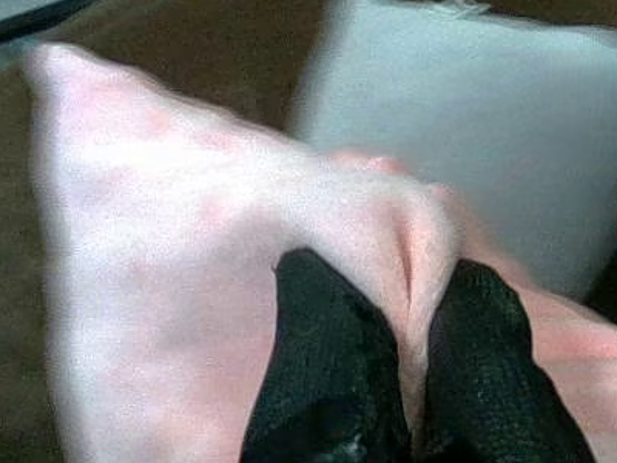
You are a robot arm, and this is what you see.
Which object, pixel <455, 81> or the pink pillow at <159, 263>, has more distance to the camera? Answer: pixel <455, 81>
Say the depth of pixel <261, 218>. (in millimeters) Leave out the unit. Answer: 115
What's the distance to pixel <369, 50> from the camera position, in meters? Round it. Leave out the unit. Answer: 0.44
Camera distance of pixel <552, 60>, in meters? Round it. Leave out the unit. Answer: 0.35
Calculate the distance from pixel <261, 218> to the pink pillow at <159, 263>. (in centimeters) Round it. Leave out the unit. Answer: 4
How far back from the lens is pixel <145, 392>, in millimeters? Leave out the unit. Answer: 134
